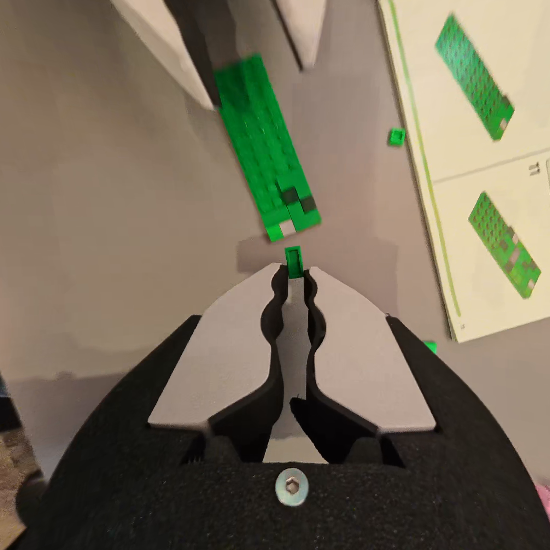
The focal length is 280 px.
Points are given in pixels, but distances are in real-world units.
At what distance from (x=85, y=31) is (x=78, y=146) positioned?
60 millimetres

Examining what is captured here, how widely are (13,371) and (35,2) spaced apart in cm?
21.3

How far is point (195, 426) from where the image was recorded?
0.204 ft

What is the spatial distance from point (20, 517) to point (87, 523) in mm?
1371

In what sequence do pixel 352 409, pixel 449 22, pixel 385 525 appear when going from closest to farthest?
pixel 385 525 < pixel 352 409 < pixel 449 22

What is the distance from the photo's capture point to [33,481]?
945 mm

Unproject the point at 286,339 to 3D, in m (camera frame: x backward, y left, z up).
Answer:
(-0.179, -0.008, -0.041)

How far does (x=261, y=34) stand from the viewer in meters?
0.164

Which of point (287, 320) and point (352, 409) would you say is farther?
point (287, 320)

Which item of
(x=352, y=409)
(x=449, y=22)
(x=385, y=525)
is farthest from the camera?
(x=449, y=22)

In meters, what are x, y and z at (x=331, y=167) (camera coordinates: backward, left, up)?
(-0.168, -0.034, 0.063)

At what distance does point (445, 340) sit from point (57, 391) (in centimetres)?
25.2

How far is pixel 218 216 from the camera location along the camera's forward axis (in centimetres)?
17.6

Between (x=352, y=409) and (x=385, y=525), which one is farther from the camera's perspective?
(x=352, y=409)

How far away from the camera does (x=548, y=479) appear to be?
0.568 feet

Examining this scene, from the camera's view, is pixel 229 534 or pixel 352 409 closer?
pixel 229 534

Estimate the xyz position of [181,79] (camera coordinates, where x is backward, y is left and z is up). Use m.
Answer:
(-0.113, 0.034, 0.073)

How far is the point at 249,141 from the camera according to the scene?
16.8 cm

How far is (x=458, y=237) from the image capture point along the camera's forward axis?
164 mm

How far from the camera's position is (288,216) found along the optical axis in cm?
16.7

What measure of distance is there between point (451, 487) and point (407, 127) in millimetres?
173

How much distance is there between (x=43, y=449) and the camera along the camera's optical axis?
19.7 cm

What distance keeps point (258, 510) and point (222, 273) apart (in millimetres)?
142
